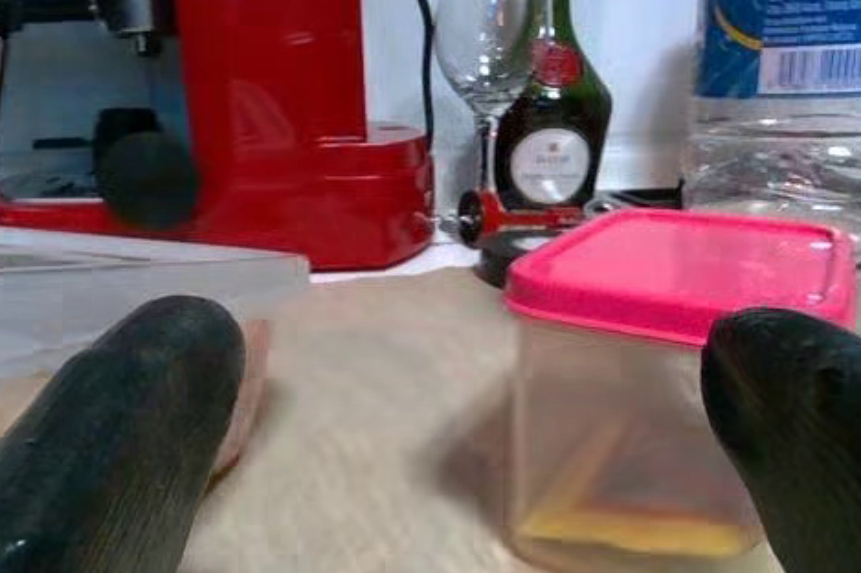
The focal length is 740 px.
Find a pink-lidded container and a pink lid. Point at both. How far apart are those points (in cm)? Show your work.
Pink-lidded container: pixel (628, 502), depth: about 15.2 cm
Pink lid: pixel (727, 267), depth: about 16.0 cm
Difference in the image plane: about 5.4 cm
Depth difference = 16.0 - 15.2 = 0.8 cm
Total distance = sqrt(difference in the image plane^2 + depth difference^2) = sqrt(5.4^2 + 0.8^2) = 5.5 cm
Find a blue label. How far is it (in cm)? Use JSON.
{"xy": [838, 19], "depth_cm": 19.1}
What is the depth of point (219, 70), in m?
0.39
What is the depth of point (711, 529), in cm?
14.5
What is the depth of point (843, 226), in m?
0.20
